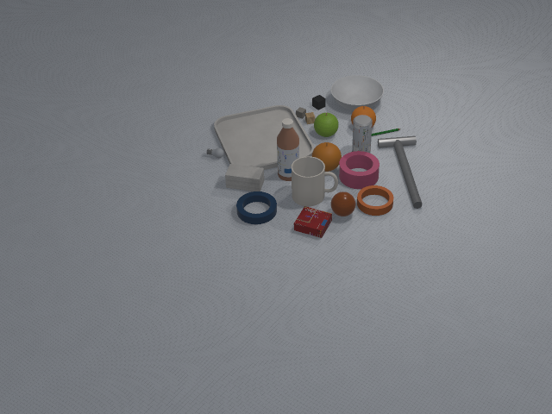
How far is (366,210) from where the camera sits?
7.817 ft

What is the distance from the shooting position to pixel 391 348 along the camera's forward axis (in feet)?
6.691

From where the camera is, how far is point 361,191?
2.423 m

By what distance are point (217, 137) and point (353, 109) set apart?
0.423 m

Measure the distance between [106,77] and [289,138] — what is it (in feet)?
2.716

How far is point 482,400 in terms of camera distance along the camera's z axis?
1.925 metres

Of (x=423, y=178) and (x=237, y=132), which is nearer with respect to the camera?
(x=423, y=178)

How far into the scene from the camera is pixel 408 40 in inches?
120.33

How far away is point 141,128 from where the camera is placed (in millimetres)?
2710

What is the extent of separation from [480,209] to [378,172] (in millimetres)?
298

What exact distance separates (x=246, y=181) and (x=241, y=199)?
6.8 centimetres

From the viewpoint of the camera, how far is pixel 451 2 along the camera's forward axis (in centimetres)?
325.3

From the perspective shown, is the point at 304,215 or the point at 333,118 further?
the point at 333,118

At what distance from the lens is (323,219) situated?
7.669ft

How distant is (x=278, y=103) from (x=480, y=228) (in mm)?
799

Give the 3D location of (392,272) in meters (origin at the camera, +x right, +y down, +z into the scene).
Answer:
(0.293, 0.163, 2.224)

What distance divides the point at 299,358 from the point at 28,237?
32.63 inches

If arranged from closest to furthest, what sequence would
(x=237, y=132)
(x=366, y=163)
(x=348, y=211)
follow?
(x=348, y=211)
(x=366, y=163)
(x=237, y=132)

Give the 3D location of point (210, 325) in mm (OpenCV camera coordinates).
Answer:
(-155, 282, 2107)

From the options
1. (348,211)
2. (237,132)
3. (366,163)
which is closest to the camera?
(348,211)

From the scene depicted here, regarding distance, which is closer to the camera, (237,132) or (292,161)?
(292,161)

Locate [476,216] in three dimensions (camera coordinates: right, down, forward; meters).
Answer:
(0.536, 0.027, 2.370)

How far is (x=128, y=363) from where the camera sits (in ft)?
6.651
